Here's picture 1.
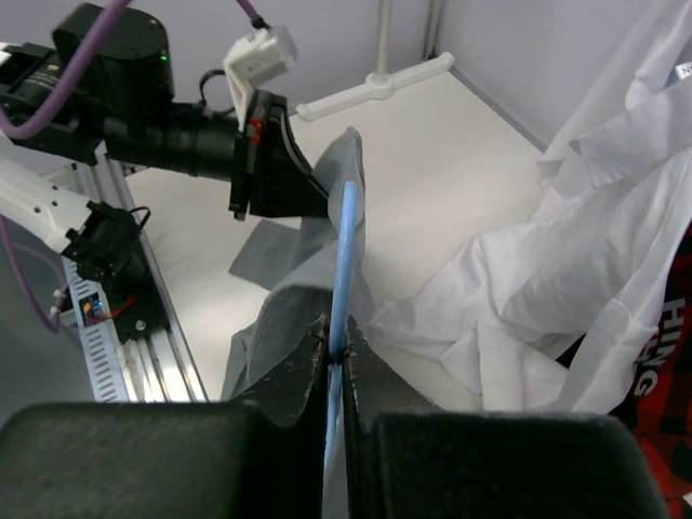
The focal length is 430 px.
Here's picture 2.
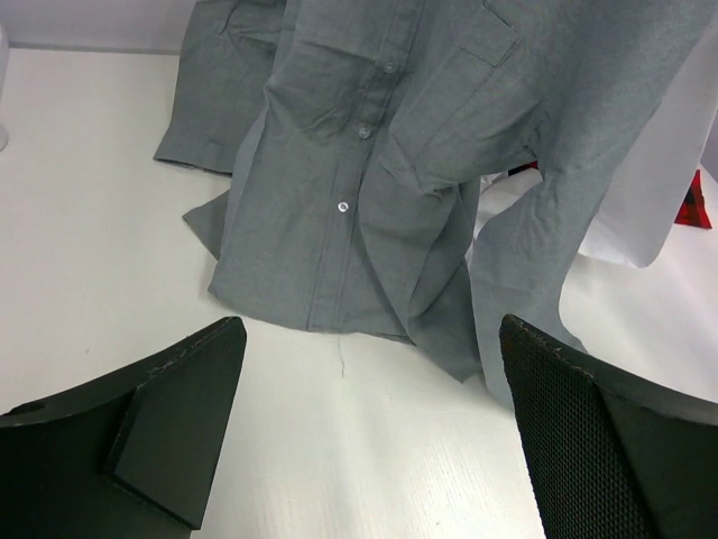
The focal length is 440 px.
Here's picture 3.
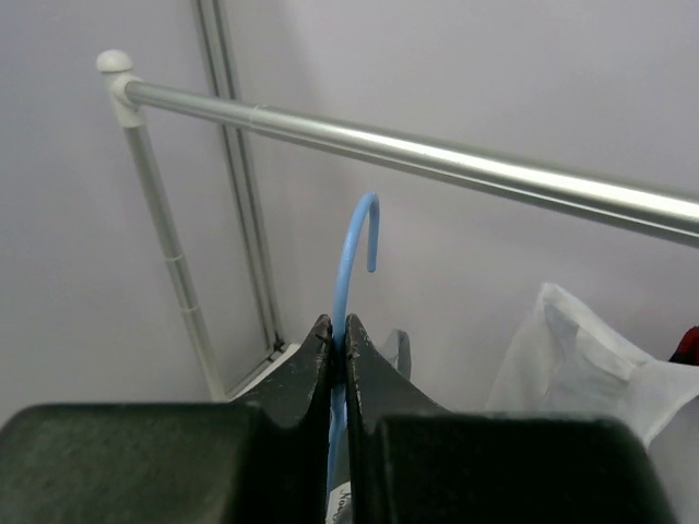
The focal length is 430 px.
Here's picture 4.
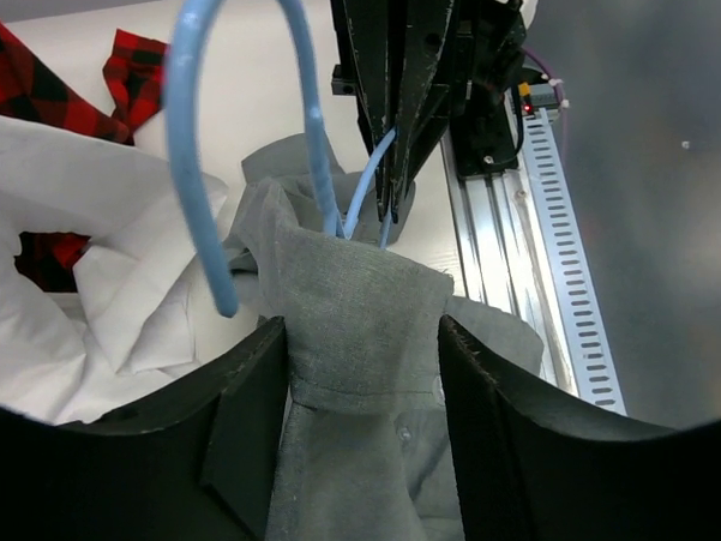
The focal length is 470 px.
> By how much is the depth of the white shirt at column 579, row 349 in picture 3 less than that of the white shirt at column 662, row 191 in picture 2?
14.4 cm
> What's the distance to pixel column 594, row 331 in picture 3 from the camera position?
29.9 cm
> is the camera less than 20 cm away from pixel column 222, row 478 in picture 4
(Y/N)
Y
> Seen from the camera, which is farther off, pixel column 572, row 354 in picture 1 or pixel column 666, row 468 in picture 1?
pixel column 572, row 354 in picture 1
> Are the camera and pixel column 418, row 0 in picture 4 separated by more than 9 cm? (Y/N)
Y
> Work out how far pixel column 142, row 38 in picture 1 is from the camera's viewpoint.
29.2 cm
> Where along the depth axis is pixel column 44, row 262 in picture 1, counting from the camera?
66.8 cm
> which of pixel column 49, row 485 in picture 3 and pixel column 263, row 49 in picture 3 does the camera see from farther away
pixel column 263, row 49 in picture 3
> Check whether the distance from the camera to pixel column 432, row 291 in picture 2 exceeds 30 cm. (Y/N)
Y
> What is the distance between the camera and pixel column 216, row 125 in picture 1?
34.8 cm
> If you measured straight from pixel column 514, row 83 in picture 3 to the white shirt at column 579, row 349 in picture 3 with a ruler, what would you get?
24.1 cm
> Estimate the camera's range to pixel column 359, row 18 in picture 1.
85.0 cm
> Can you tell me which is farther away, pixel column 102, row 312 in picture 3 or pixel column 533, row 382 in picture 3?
pixel column 102, row 312 in picture 3
